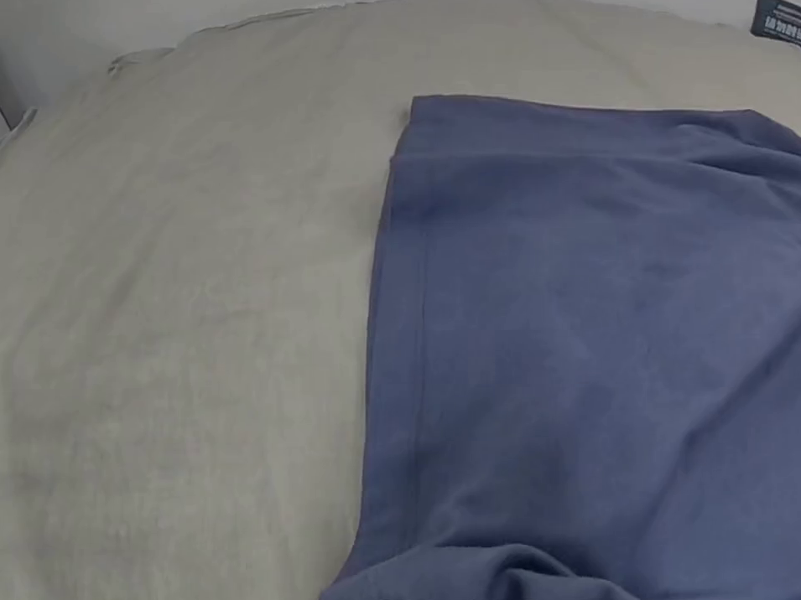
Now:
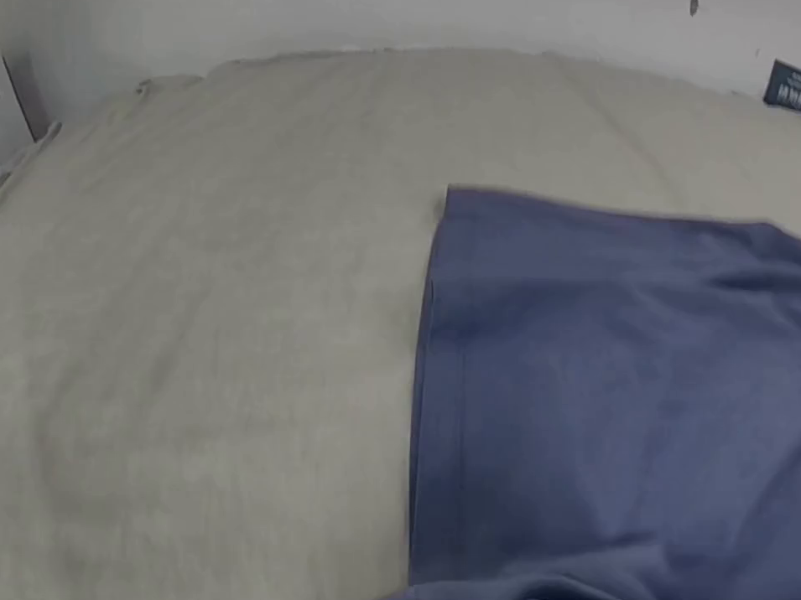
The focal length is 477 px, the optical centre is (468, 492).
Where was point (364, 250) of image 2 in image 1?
[327, 156]
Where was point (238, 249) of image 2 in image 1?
[203, 174]
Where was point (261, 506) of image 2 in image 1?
[211, 396]
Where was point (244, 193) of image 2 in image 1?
[211, 129]
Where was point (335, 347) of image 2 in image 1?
[293, 240]
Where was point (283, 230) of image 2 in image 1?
[248, 152]
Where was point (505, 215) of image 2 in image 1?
[474, 116]
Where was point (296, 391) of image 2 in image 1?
[252, 284]
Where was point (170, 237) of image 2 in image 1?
[139, 177]
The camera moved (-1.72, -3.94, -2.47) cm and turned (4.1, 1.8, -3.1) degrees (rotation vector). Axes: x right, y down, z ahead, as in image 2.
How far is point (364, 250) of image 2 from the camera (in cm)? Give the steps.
In image 1: (327, 156)
Lens distortion: too large to triangulate
Estimated depth ≈ 27.8 cm
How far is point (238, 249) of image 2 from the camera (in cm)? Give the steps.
In image 1: (203, 174)
Lens distortion: too large to triangulate
Estimated depth ≈ 28.1 cm
